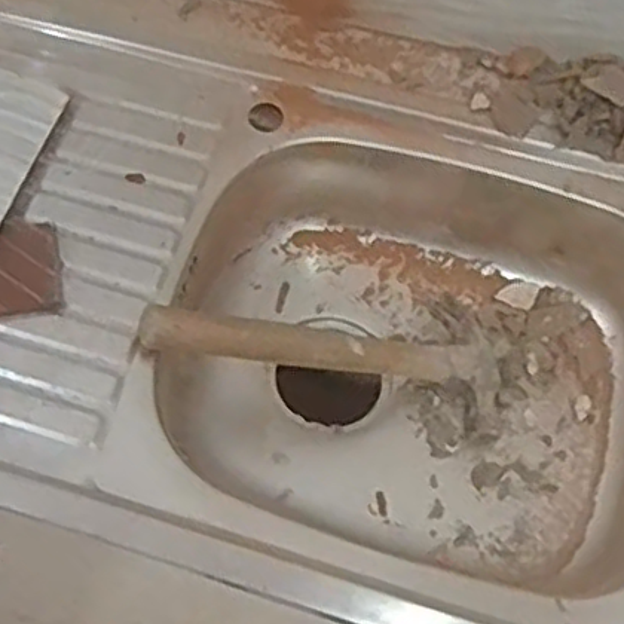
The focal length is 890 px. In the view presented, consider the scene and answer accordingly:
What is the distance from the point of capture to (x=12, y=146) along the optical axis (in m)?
0.729

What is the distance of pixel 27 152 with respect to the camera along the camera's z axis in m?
0.731

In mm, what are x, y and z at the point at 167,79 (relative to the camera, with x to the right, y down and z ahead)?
(-133, -211, 795)

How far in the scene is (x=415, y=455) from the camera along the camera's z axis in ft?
2.590

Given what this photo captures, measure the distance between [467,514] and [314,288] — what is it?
9.89 inches

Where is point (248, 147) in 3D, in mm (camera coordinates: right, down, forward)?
(-57, -146, 782)

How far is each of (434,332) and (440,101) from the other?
209mm

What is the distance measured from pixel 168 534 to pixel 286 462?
18.5cm

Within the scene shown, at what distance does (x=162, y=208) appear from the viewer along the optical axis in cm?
73.8

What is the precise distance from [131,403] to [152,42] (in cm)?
35.8

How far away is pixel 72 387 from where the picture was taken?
26.12 inches

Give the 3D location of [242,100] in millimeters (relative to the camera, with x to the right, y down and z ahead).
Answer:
(-64, -192, 797)

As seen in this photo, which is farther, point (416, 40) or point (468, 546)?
point (416, 40)

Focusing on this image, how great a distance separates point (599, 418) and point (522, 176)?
0.740ft

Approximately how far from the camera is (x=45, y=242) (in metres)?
0.710

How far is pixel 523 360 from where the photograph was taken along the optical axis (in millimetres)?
832

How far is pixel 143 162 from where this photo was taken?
2.499 feet

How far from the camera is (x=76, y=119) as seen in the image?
777 mm

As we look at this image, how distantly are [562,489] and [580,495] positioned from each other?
15 mm
